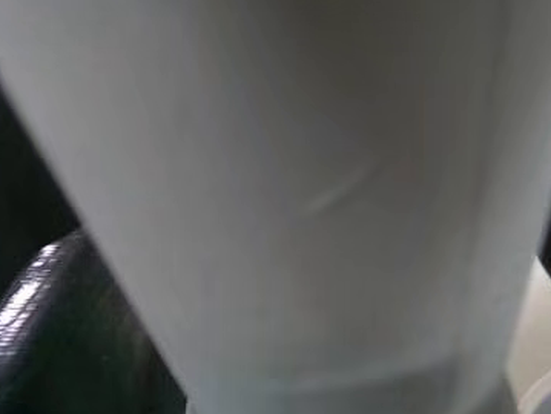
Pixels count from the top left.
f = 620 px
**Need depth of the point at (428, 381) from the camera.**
Approximately 63 millimeters.

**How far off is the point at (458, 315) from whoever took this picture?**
Approximately 63 millimeters.

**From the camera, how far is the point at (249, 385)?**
Approximately 63 millimeters.

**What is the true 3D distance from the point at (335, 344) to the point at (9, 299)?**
Approximately 38 millimeters.

